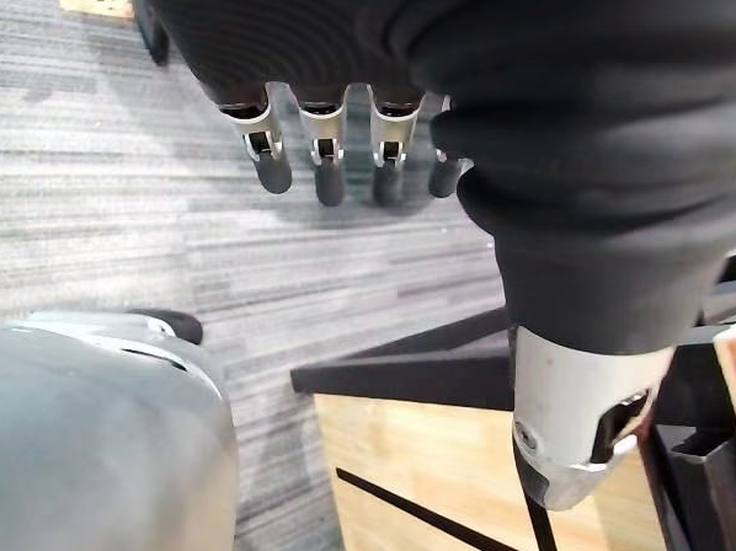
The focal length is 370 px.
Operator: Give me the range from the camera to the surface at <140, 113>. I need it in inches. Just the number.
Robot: 22.5
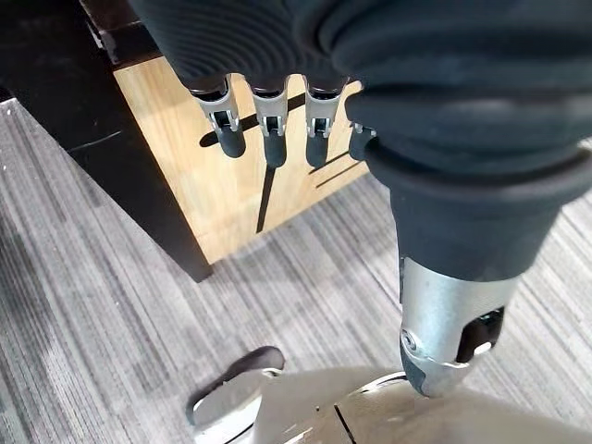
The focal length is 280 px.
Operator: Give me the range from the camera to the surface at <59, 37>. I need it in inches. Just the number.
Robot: 3.9
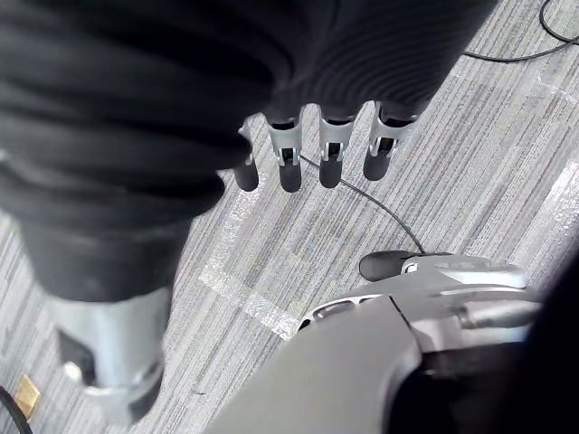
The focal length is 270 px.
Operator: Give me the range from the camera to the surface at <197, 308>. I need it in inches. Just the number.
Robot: 25.8
